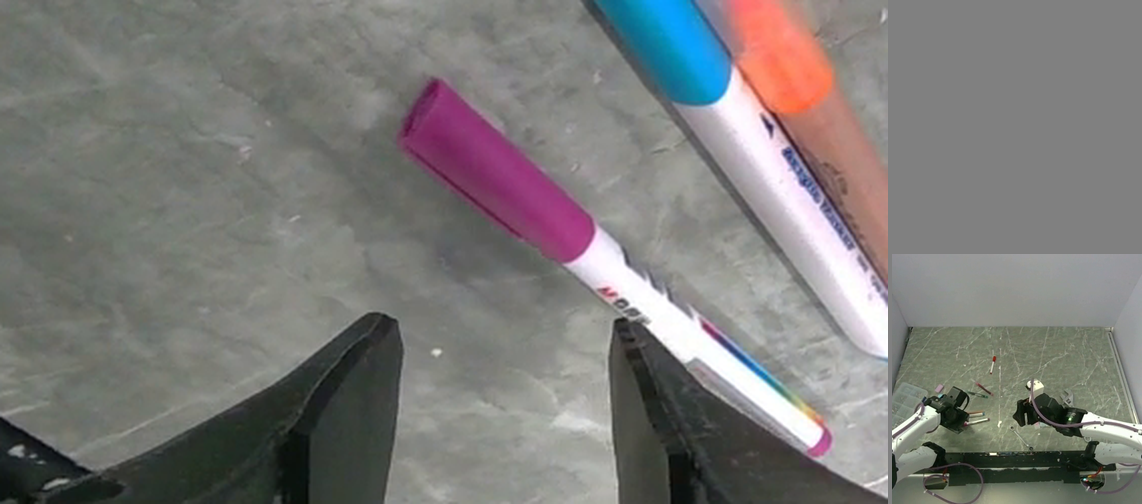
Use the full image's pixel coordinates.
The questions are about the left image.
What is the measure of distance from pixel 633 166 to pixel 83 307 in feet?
0.346

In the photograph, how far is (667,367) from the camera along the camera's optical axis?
0.114m

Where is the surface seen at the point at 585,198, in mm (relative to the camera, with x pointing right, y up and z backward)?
(27, 10, -161)

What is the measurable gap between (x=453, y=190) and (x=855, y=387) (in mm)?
120

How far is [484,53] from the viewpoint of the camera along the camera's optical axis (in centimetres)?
14.0

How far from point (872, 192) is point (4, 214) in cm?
15.3

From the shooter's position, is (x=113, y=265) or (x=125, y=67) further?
(x=113, y=265)

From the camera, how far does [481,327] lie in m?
0.182

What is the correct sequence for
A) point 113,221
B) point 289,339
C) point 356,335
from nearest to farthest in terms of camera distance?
point 356,335, point 113,221, point 289,339

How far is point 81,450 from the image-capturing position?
0.197 m

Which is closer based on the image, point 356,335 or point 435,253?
point 356,335

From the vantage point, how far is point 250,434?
0.095m

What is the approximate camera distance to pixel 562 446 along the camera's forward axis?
0.212 meters

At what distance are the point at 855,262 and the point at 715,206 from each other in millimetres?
31

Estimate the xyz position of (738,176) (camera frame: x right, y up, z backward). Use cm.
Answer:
(5.3, 1.4, -15.1)

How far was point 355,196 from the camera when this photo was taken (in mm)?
157

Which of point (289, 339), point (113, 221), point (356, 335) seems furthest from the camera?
point (289, 339)

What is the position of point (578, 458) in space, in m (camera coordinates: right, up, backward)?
(0.034, -0.051, -0.216)

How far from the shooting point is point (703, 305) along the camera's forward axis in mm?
183

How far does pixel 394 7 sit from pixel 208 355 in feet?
0.277

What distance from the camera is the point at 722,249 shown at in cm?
17.2

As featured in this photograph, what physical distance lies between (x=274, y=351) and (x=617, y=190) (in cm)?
7.6
